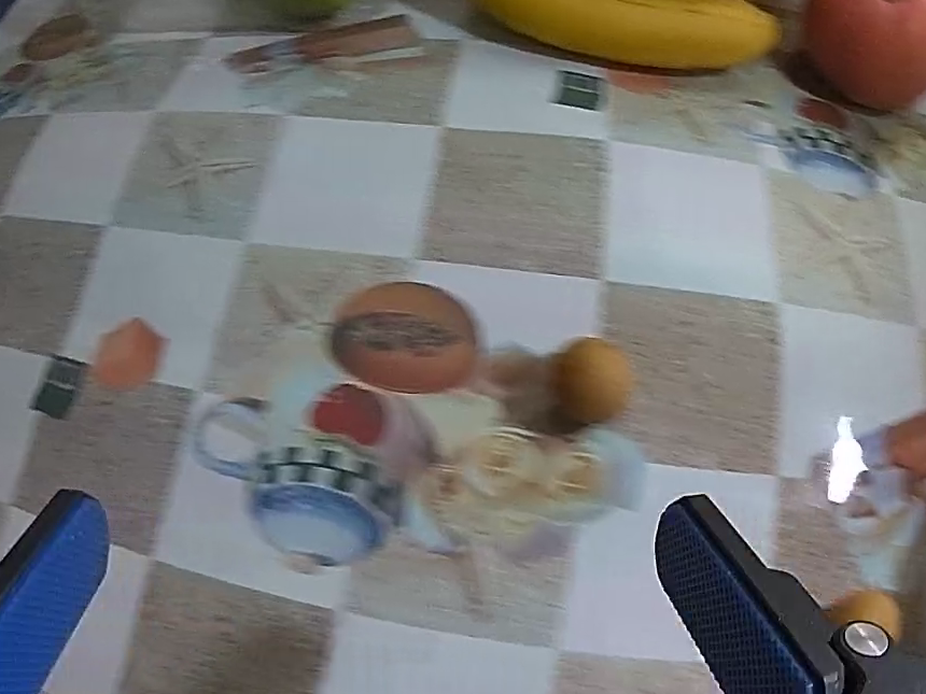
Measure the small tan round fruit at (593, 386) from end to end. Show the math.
True size ≈ 2.6 cm
Edge pixels: (582, 338), (602, 422)
Apparent size = √((602 - 582)² + (422 - 338)²) = 86 px
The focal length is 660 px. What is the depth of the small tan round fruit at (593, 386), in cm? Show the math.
Depth = focal length × true size / apparent size = 660 × 2.6 / 86 = 20.0 cm
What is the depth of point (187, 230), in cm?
25.8
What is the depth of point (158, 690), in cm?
18.0
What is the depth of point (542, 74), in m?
0.27
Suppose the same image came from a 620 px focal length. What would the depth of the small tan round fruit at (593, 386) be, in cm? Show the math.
Depth = focal length × true size / apparent size = 620 × 2.6 / 86 = 18.7 cm
